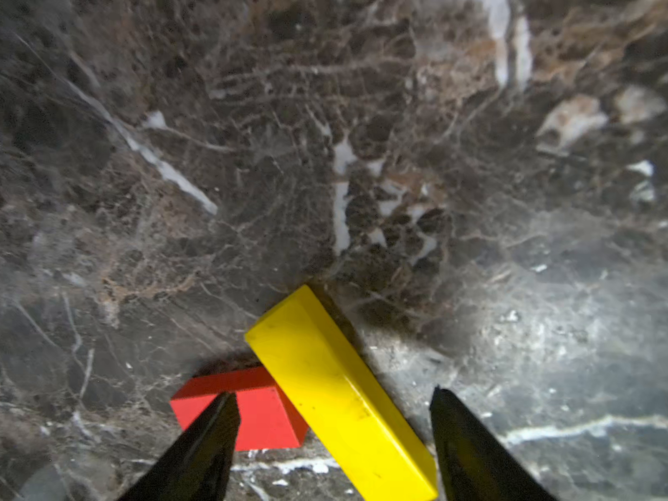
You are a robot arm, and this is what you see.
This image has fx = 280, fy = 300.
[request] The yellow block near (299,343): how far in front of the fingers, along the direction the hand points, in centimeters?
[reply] 1.4 cm
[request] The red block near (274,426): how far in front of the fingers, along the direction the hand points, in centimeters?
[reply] 1.0 cm
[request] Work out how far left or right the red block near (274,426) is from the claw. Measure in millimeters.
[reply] left: 23 mm
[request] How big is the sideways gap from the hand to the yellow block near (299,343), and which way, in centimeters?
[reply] left: 1.1 cm
